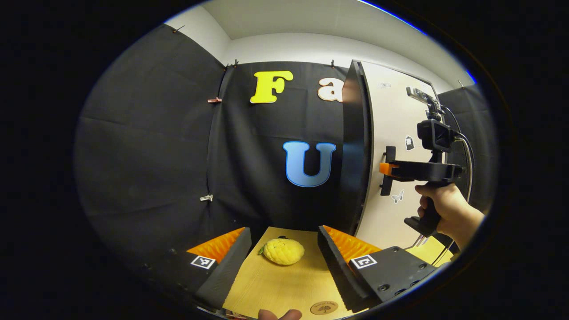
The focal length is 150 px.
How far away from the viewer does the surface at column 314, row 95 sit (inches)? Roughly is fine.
33
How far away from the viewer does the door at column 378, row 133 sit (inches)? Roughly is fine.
13
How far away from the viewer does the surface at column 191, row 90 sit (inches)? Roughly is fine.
23
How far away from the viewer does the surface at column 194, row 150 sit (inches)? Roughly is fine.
28
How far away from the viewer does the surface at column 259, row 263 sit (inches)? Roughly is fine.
20
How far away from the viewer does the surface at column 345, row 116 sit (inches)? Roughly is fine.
23
